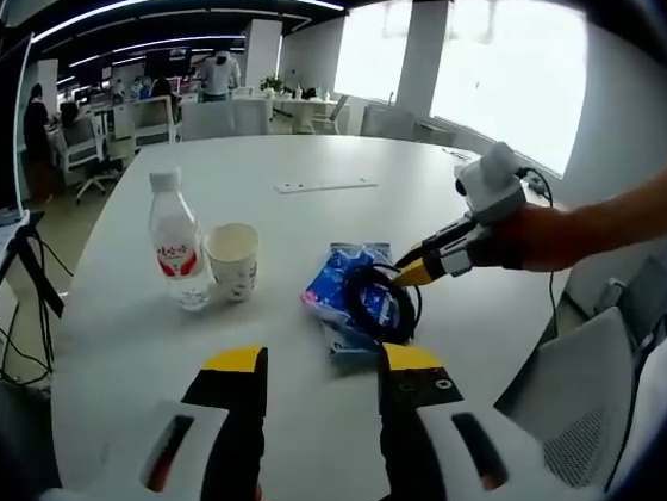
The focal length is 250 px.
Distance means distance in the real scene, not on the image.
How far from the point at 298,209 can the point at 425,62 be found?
10.408 feet

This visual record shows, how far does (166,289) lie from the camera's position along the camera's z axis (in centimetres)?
28.8

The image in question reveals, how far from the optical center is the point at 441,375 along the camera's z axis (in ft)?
0.27

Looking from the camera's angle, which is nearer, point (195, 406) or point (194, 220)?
point (195, 406)

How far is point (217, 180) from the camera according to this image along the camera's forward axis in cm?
57.6

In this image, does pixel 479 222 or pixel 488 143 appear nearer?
pixel 479 222

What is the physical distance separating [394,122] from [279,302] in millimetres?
2355

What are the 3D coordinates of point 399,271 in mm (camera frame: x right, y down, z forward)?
(86, 27, 320)

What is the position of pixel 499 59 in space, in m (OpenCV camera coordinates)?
(1.786, -1.956, 1.605)

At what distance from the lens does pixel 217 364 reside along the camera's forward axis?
0.09 meters

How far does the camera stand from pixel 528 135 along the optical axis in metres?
1.71

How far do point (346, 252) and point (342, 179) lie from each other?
362mm

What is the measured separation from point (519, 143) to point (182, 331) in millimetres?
2821

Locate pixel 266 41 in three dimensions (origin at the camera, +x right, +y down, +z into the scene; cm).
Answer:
(-151.8, -484.5, 418.7)

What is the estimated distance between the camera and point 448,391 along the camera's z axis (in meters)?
0.07

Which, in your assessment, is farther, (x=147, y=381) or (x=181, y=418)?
(x=147, y=381)

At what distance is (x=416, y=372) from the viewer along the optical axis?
0.09 meters

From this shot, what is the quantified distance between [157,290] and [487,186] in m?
0.42

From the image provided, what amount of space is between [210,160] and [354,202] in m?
0.48

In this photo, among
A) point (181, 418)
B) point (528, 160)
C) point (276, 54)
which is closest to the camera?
point (181, 418)

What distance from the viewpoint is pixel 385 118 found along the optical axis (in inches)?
85.74

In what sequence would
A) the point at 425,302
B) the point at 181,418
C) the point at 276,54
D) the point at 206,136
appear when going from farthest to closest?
1. the point at 276,54
2. the point at 206,136
3. the point at 425,302
4. the point at 181,418

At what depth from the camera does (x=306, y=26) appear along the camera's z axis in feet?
14.09
